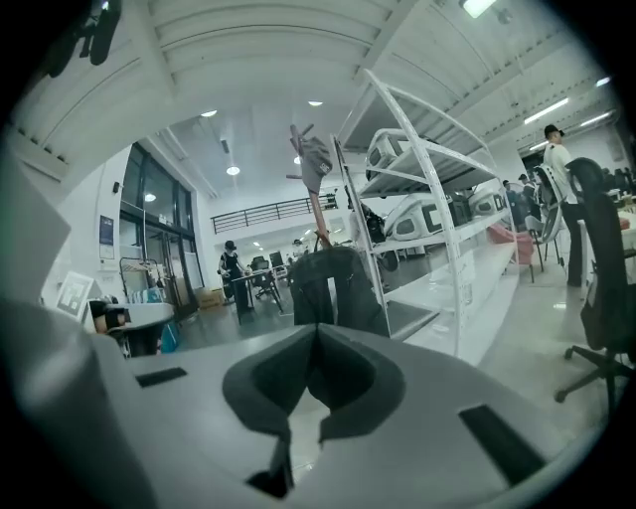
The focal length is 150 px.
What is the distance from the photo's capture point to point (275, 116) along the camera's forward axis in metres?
3.562

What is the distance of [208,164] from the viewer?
13.858ft

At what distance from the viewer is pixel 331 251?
513 millimetres

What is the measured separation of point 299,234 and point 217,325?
469.3 centimetres

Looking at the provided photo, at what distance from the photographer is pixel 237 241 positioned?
5872 millimetres

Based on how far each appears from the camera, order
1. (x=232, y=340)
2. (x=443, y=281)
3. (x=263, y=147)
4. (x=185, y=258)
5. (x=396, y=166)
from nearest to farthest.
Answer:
1. (x=396, y=166)
2. (x=443, y=281)
3. (x=232, y=340)
4. (x=185, y=258)
5. (x=263, y=147)

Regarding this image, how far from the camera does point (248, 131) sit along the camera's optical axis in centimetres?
374.9

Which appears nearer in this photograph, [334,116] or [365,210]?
[365,210]

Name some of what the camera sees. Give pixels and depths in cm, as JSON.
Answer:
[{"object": "rack", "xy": [316, 194], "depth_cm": 59.1}, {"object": "backpack", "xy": [333, 283], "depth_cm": 52.2}]

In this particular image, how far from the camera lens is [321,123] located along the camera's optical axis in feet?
13.644

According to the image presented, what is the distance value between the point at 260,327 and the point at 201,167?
582.1 centimetres

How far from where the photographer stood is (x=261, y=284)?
12.704ft

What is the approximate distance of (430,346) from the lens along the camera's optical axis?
0.873 metres

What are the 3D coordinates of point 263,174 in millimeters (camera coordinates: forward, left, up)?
(6081, 2372, 3469)

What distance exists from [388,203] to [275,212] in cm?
441.0

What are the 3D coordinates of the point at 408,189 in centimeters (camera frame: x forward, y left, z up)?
(114.7, -81.5, 55.2)

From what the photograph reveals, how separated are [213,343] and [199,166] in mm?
5707

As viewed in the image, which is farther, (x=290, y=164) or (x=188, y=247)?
(x=290, y=164)
